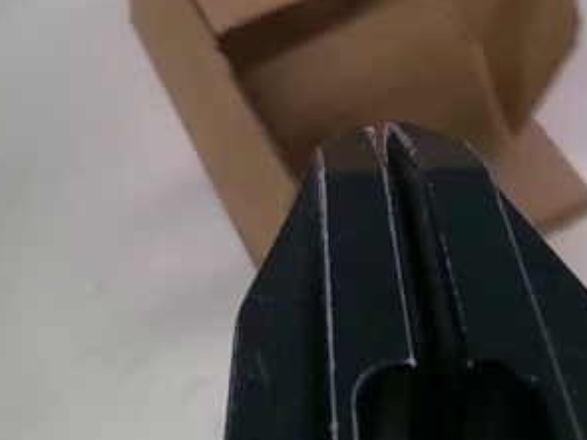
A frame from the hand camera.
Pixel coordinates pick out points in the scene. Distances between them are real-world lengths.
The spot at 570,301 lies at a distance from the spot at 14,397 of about 7in.
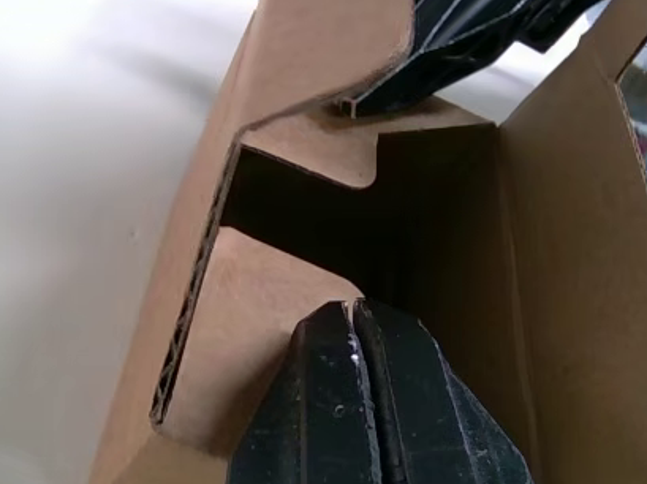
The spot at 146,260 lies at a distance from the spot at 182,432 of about 3in.
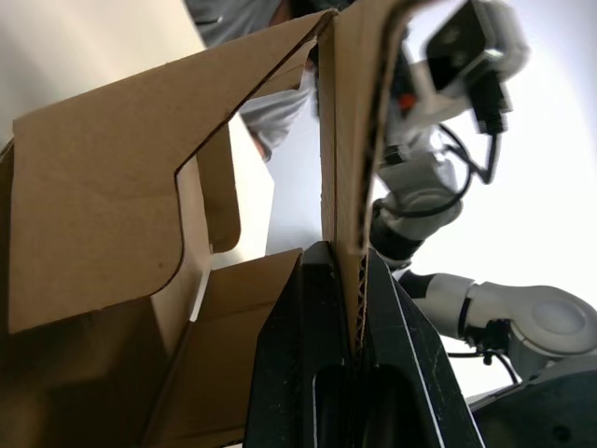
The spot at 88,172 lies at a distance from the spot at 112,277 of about 1in.
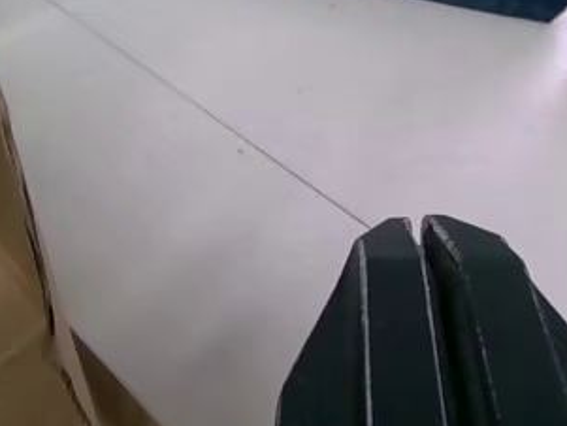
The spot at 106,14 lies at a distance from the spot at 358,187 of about 6in.
